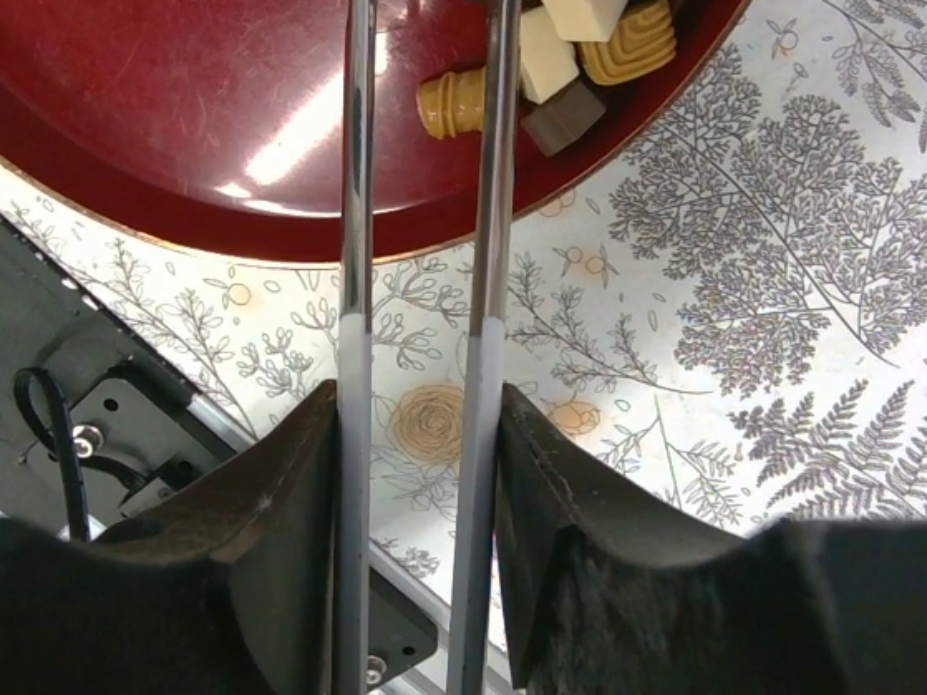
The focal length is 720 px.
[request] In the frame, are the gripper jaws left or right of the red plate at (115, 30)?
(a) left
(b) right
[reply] b
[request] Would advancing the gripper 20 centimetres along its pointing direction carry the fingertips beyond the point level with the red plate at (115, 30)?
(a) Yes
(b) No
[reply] a
